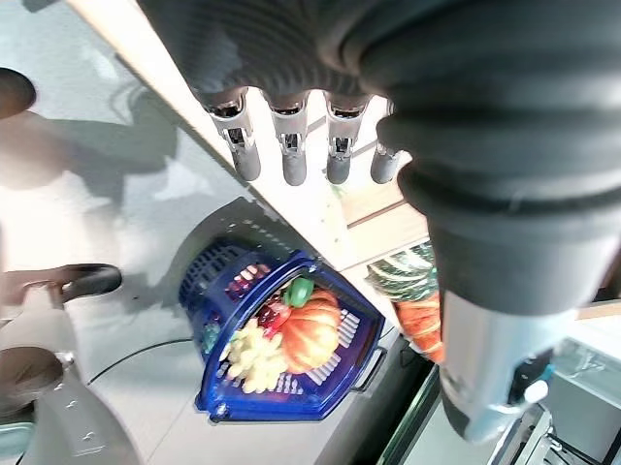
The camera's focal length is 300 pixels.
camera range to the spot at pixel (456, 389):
8 cm.
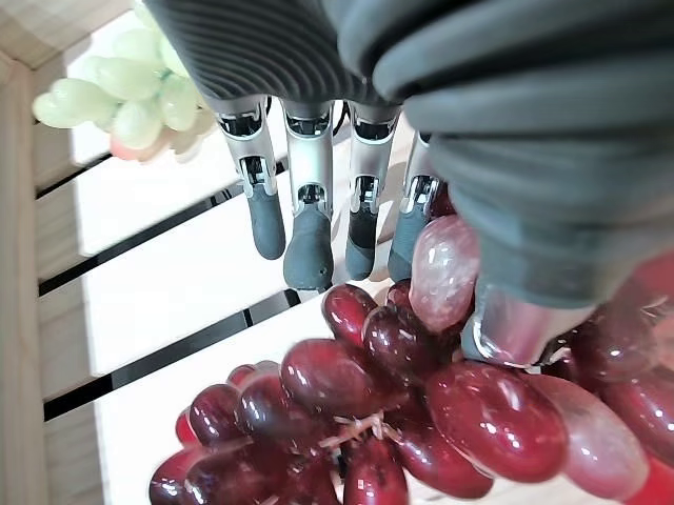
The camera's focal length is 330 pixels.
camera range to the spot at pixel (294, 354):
9 cm.
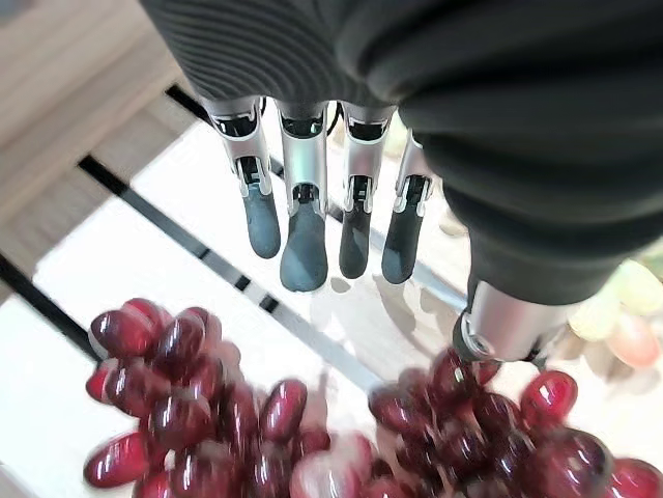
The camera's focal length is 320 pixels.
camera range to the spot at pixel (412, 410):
15 cm.
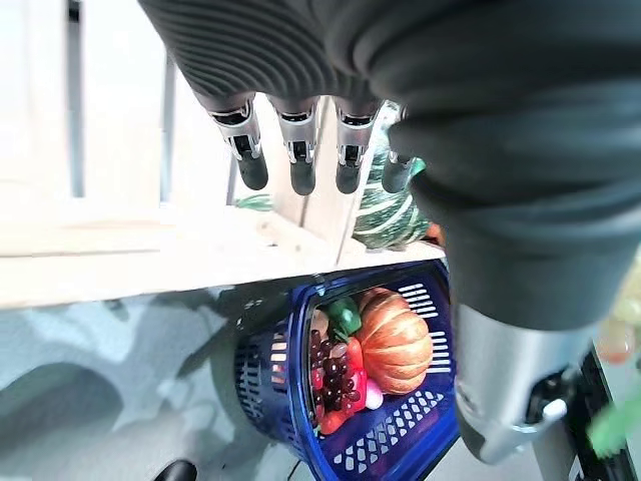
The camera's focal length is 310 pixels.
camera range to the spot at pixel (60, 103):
26 cm.
